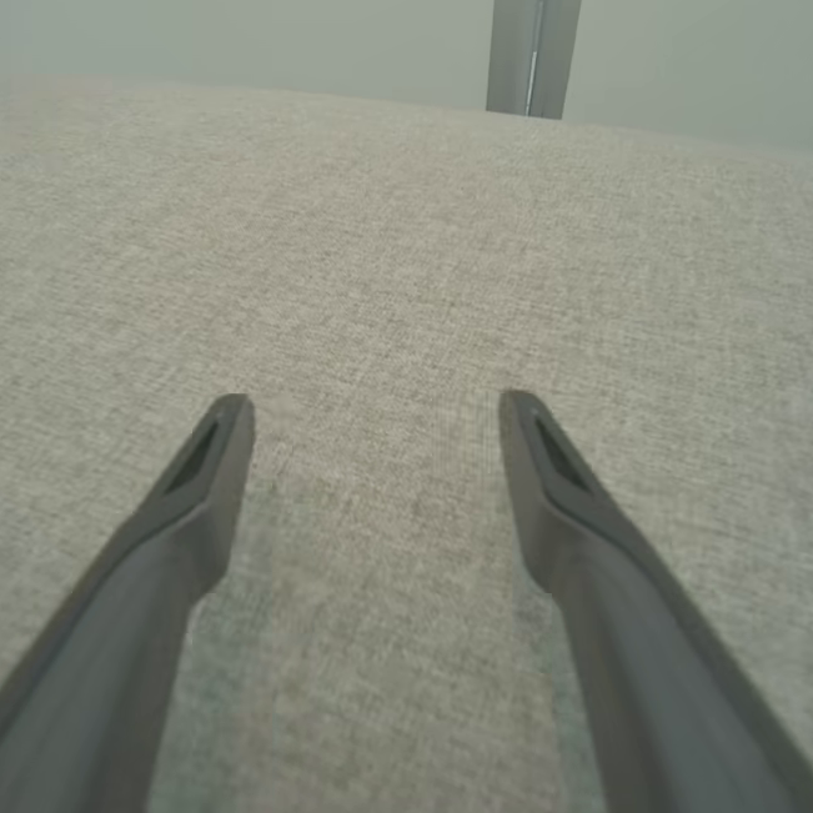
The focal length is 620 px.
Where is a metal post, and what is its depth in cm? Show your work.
Position in the image: (540, 14)
Opposite edges: (493, 6), (577, 17)
Size in pixels = √((577 − 493)² + (17 − 6)²) = 85 px
Actual size ≈ 7.1 cm
Depth = focal length × actual size / size in pixels = 620 × 7.1 / 85 = 51.8 cm
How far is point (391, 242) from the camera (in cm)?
18.1
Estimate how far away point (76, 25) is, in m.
0.71
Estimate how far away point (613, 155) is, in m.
0.23
